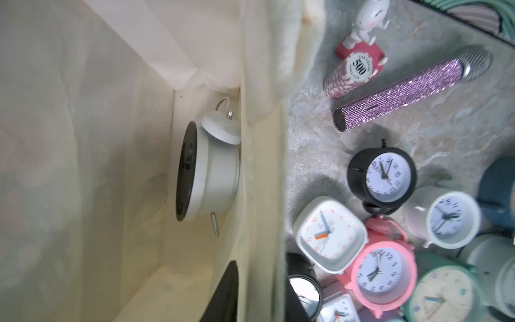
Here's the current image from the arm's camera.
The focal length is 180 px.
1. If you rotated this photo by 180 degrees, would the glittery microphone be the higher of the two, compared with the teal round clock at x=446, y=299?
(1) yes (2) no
(2)
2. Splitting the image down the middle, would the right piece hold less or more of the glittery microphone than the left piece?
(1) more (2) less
(1)
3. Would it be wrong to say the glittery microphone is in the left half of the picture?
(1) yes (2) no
(1)
